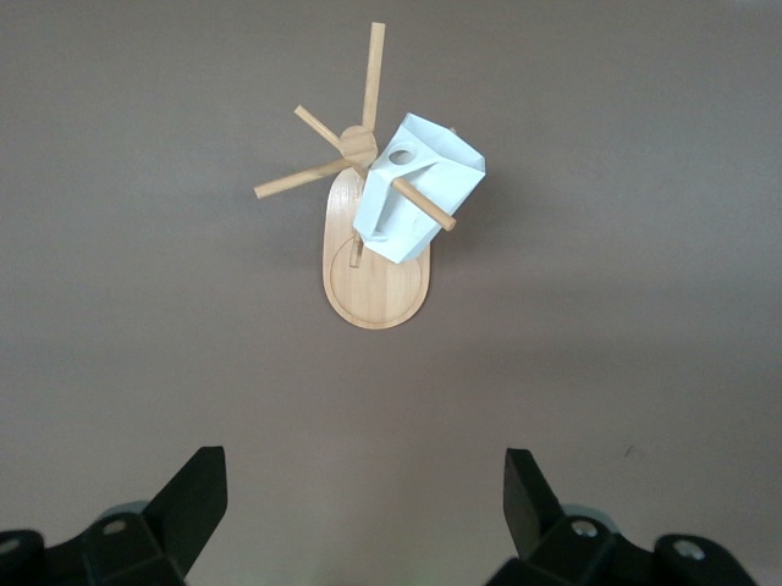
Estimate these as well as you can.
Operator: Say the move that gets the fingers lined up with the cup near x=427, y=184. No need to be exact.
Robot: 35 millimeters to the right, 131 millimeters up
Operator: Find the depth of the cup near x=427, y=184. No need to be exact.
Robot: 365 millimeters
